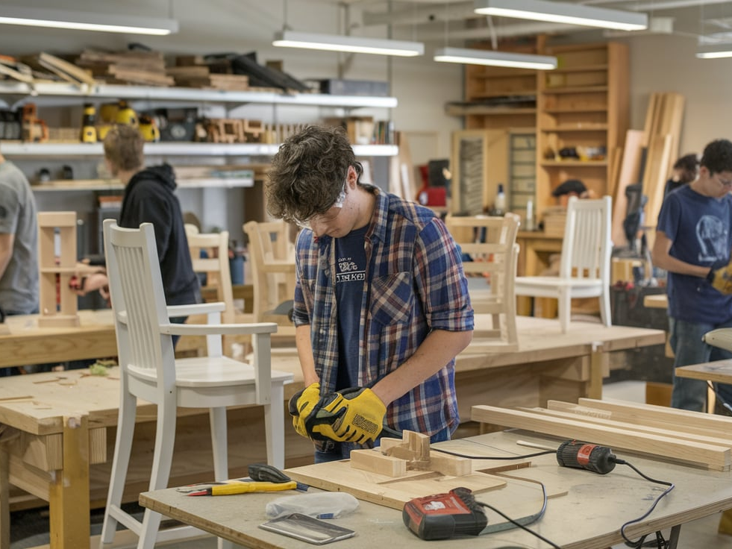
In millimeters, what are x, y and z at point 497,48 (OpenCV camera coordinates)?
(1478, -2549, 11681)

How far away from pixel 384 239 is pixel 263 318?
227 cm

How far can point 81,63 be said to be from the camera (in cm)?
812

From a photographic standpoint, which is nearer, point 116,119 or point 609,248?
point 609,248

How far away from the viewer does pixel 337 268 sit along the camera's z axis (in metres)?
2.60

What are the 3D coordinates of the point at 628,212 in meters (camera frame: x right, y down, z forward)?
(2.40, -0.56, 9.49)

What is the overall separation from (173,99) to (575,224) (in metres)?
3.91

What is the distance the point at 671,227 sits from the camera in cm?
481

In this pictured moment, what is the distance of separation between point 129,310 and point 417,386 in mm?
1340

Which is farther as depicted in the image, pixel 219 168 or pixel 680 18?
pixel 680 18

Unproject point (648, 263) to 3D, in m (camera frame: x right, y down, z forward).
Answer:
(2.44, -0.09, 8.96)

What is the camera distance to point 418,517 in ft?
5.99

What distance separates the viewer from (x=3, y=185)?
4860 mm

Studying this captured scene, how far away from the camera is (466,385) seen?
198 inches

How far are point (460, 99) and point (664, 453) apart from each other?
9.90 m

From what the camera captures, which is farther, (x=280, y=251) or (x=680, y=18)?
(x=680, y=18)

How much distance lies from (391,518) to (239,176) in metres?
7.18

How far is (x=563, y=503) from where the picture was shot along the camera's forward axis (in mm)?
2028

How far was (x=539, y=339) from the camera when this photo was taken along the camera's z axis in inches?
209

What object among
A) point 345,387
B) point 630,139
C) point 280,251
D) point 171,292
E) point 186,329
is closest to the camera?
point 345,387

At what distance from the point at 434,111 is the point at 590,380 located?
22.5 feet

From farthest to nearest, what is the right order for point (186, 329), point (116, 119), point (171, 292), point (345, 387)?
point (116, 119) → point (171, 292) → point (186, 329) → point (345, 387)

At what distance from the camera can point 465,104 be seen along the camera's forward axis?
38.1ft
